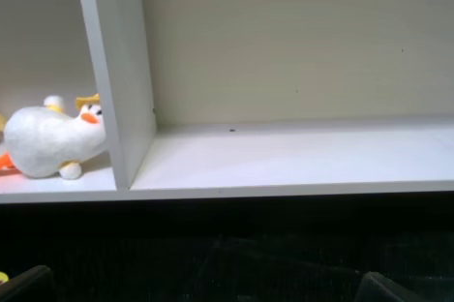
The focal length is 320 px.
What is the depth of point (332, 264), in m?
0.342
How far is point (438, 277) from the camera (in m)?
0.316
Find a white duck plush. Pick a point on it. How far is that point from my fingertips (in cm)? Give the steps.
Where the fingertips would meet: pixel (207, 274), depth ≈ 9.9 cm
White duck plush: pixel (54, 140), depth ≈ 32.4 cm
Forward = object depth - fingertip depth = 32.4 - 9.9 = 22.5 cm
Right of the fingertips ≈ -15.6 cm
Down from the fingertips ≈ -6.8 cm
Straight-line distance = √(forward² + right² + down²) = √(22.5² + (-15.6)² + (-6.8)²) = 28.2 cm
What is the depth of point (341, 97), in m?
0.435
